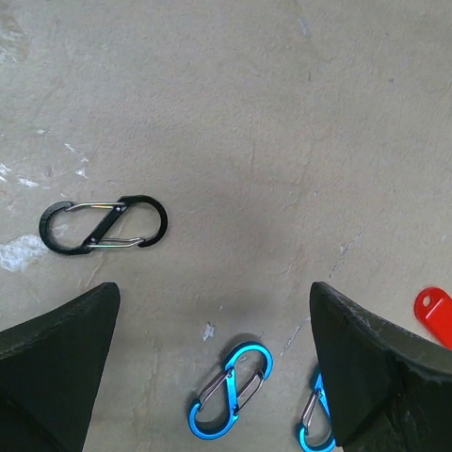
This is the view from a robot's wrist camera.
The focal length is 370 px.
The way the red-tagged key must go, vertically in the frame, to land at the blue clip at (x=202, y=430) is down.
As seen in the photo, from the gripper the red-tagged key is off to the right.
The side of the image the blue clip must move toward to reach the red-tagged key is the right.
